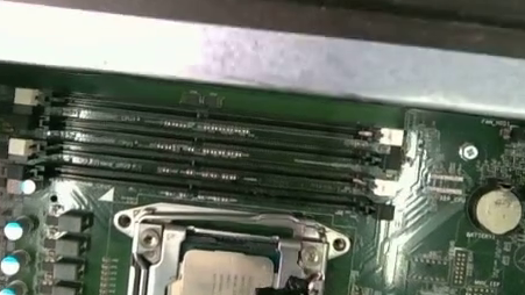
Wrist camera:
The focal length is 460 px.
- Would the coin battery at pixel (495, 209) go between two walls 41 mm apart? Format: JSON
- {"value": true}
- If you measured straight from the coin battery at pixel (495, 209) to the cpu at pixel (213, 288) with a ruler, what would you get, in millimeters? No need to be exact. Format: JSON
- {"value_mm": 126}
